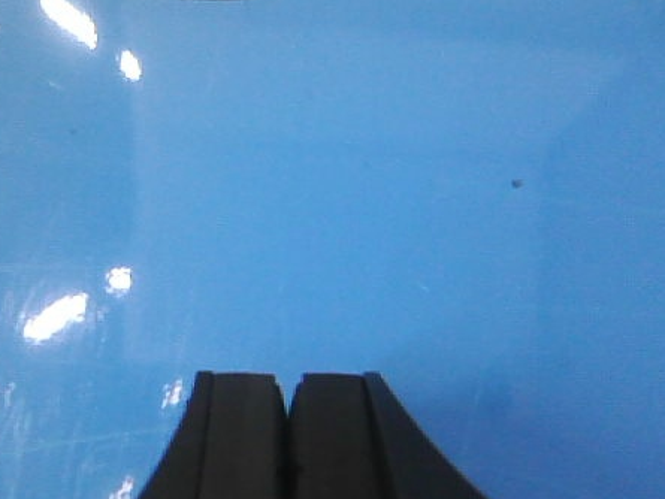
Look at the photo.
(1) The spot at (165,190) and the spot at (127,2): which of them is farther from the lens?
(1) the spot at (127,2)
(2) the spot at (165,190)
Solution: (1) the spot at (127,2)
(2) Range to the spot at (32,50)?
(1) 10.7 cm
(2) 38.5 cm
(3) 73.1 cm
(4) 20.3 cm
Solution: (4) 20.3 cm
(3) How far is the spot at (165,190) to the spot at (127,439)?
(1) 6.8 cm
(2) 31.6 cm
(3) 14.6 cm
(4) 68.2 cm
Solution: (1) 6.8 cm
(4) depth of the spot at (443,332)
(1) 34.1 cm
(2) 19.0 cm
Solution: (2) 19.0 cm
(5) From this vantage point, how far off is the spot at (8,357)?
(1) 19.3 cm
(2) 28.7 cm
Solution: (1) 19.3 cm
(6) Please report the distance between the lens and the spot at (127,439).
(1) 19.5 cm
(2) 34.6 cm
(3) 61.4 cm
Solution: (1) 19.5 cm
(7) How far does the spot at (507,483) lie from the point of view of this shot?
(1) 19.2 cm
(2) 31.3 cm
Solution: (1) 19.2 cm
